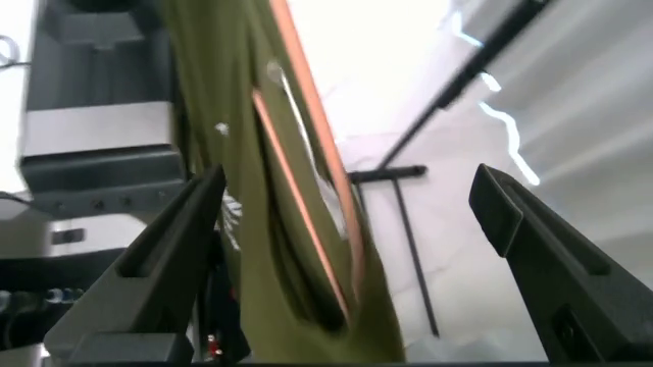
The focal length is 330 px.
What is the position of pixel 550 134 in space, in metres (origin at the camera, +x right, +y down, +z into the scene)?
(0.820, -0.177, 1.188)

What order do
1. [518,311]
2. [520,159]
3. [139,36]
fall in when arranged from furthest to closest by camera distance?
1. [520,159]
2. [518,311]
3. [139,36]

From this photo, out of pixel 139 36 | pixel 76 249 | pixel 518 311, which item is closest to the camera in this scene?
pixel 76 249

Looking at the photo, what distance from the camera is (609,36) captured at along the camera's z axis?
3.200 feet

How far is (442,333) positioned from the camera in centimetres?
104.2

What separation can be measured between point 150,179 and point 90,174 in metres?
0.055

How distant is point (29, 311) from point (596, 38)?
4.667ft

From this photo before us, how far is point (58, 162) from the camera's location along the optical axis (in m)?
0.313

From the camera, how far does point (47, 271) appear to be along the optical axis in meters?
0.288

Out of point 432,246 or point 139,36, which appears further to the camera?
point 432,246

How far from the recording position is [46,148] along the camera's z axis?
0.310 m

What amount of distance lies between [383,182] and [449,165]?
0.292 meters

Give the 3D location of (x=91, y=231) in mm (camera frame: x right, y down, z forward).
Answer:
(-220, 46, 304)

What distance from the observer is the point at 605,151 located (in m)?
0.998

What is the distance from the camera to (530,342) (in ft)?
3.552

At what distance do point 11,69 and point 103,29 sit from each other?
0.994 metres

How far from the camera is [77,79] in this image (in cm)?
34.0

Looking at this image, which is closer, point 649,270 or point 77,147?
point 77,147

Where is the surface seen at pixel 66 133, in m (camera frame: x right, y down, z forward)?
(-0.255, -0.049, 0.318)

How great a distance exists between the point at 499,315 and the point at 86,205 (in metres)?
1.211

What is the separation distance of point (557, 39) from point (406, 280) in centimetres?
95.3

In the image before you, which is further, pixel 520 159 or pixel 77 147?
pixel 520 159

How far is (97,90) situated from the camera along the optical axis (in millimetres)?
340
